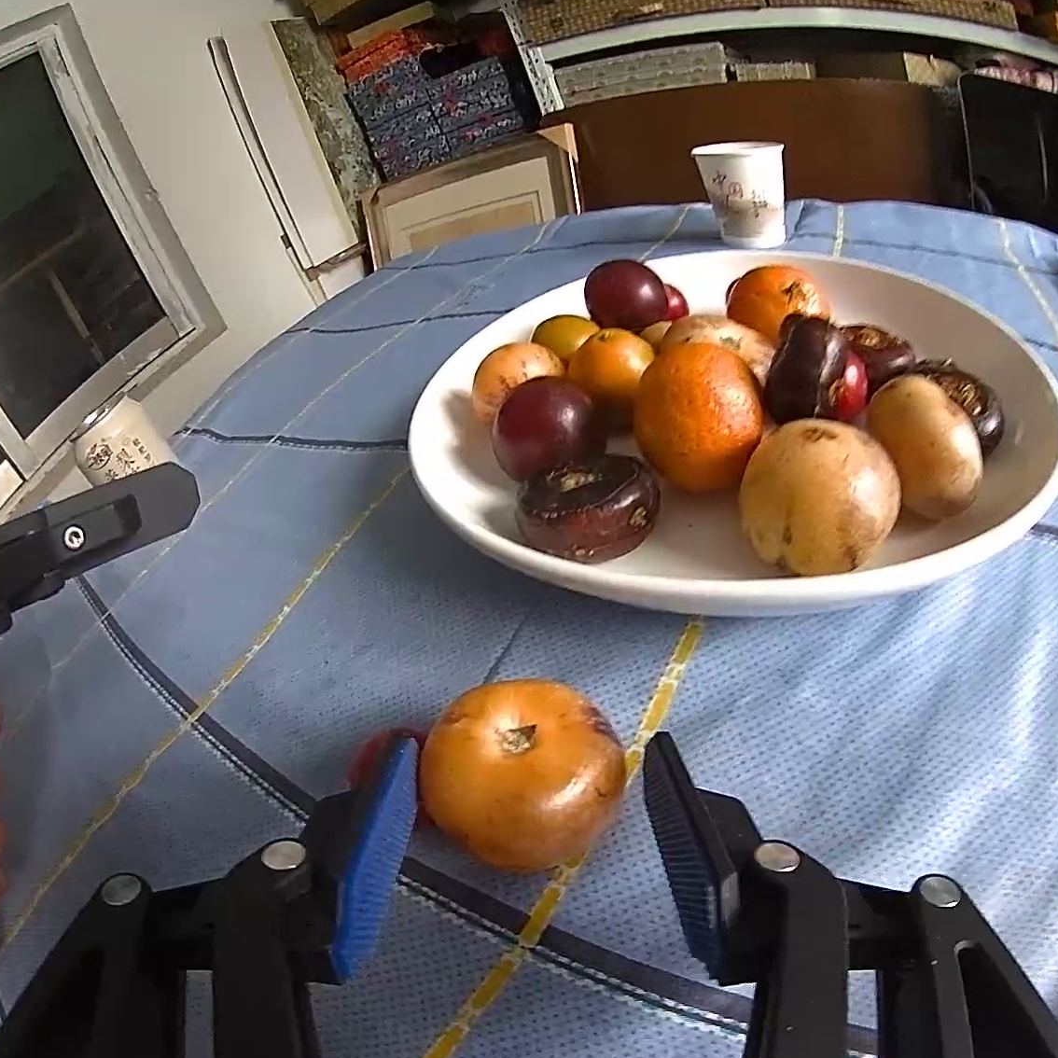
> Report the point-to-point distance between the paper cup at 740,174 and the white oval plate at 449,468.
0.34 m or so.
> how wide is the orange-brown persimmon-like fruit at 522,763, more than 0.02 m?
yes
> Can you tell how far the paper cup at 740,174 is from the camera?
The camera is 0.32 m from the paper cup at 740,174.
